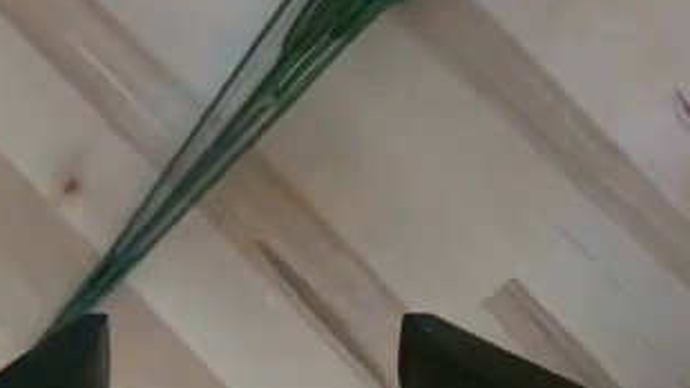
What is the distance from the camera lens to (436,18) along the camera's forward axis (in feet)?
0.690

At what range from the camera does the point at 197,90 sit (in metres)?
0.213

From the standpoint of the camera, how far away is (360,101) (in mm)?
213

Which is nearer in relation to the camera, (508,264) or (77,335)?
(77,335)

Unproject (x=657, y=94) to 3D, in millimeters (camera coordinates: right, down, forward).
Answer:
(81, -26, 212)

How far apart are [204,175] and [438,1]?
0.269 ft

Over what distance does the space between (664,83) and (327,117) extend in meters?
0.089

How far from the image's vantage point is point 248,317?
0.221 m

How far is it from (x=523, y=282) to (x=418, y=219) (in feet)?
0.113

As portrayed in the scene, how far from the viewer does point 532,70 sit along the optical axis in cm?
21.2

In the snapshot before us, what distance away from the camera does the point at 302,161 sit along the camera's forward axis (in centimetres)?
21.5

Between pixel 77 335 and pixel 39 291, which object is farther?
pixel 39 291

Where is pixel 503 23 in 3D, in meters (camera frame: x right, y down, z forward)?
(0.042, -0.046, 0.210)

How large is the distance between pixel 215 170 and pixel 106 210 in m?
0.037

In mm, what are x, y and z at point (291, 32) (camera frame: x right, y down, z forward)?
(-16, -46, 210)

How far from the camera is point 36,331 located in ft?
0.732

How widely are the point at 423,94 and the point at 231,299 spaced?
83mm

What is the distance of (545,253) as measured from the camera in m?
0.218

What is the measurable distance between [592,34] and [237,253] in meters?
0.115

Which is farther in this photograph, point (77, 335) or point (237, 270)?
point (237, 270)

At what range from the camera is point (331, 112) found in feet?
0.701
